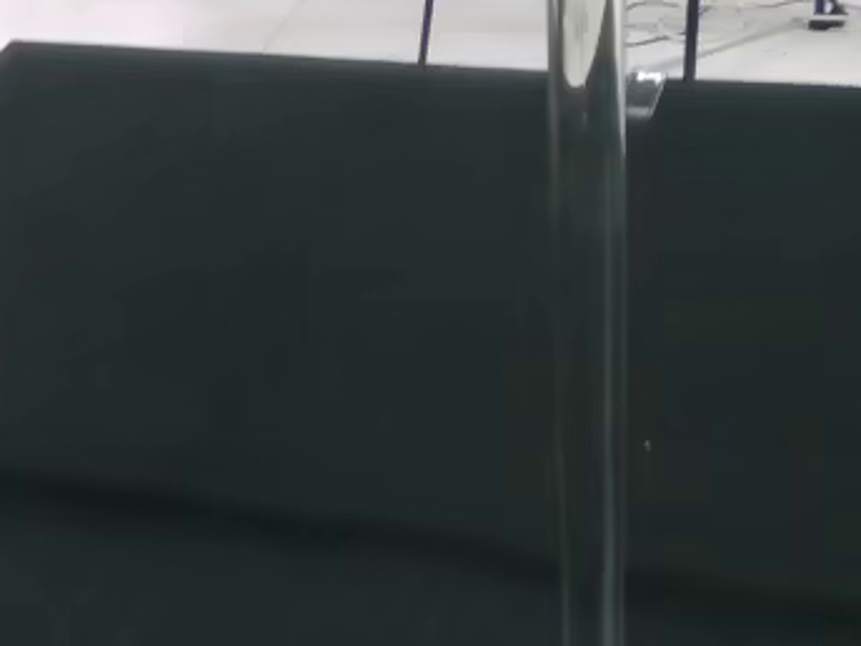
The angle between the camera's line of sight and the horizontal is 36 degrees.
